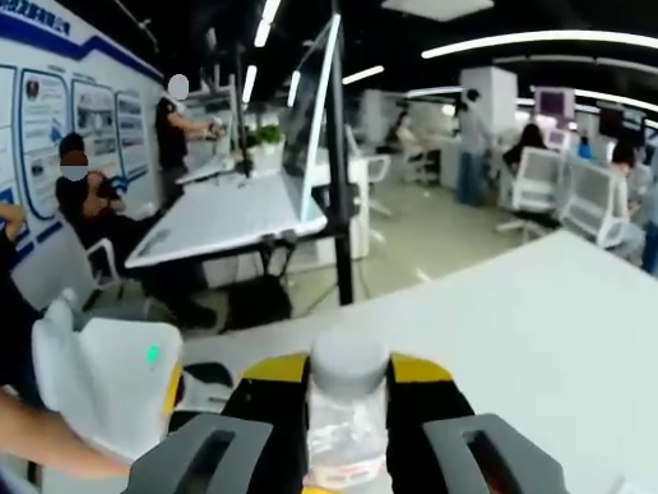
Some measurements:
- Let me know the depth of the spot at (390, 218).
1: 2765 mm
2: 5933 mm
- 1
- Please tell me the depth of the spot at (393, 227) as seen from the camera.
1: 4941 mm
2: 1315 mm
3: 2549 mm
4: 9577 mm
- 3
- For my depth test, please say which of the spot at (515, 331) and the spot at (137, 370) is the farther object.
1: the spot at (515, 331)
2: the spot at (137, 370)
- 1
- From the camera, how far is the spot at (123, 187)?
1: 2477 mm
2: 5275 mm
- 1
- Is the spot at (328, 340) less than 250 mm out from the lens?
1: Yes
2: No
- 1
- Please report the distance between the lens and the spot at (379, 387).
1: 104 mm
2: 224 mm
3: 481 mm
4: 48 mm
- 1
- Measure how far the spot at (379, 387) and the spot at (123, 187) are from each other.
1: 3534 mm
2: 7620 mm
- 1
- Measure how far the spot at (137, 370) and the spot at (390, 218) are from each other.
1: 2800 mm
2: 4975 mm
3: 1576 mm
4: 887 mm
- 1
